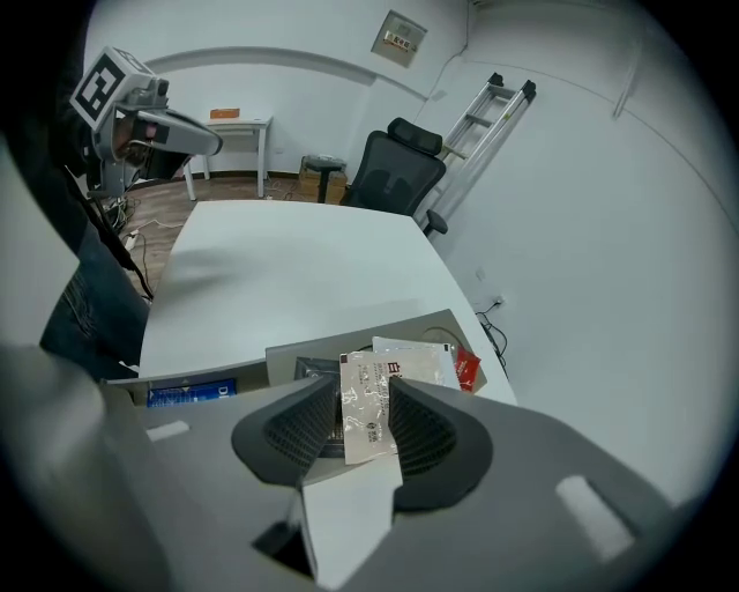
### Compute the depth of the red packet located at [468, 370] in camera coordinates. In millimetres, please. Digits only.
184

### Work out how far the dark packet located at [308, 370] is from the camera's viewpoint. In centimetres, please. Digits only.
13.9

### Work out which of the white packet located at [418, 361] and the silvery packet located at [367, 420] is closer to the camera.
silvery packet

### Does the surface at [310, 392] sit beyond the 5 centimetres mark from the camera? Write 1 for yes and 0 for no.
1

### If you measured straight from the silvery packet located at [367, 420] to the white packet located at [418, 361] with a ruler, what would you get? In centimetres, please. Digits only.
7.9

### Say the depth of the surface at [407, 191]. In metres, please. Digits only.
0.996

